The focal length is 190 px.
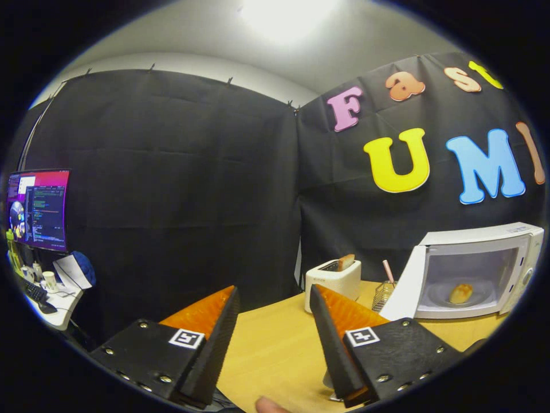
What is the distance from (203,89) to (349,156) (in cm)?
90.3

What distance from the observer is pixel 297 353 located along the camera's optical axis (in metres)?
0.294

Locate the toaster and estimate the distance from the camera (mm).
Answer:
[333,278], 427 mm

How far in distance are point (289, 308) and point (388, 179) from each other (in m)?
0.701

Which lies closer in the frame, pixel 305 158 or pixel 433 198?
pixel 433 198

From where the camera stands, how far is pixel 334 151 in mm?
938

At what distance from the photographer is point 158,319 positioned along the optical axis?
56.5 cm

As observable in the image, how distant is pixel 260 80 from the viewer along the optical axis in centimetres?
148.0

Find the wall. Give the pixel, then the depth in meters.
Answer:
(173, 195), 0.693 meters

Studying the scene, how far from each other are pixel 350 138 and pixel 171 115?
35.76 inches

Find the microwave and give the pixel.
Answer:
(476, 269)

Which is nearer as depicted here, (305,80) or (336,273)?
(336,273)

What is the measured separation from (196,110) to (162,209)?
0.585 meters

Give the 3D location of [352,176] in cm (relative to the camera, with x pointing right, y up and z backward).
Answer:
(36.8, 16.5, -83.7)

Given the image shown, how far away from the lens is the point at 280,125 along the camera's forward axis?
1078mm

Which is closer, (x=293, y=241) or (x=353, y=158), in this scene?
(x=353, y=158)

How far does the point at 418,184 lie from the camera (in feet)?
1.885

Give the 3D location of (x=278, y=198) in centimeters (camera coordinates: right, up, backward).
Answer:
(1.9, 5.0, -97.8)

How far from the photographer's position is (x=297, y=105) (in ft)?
4.321

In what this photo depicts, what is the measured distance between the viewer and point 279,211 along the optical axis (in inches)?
38.09
